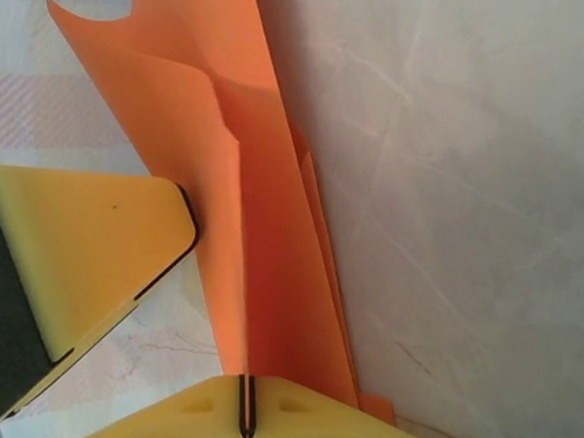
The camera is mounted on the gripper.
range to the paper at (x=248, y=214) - 97 mm
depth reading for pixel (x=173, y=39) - 120 mm
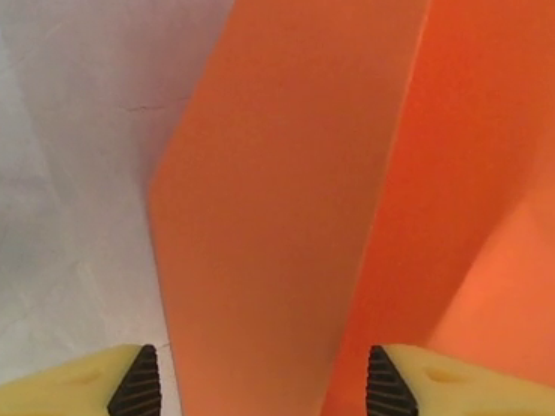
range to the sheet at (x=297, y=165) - 105 mm
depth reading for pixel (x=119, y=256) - 123 mm
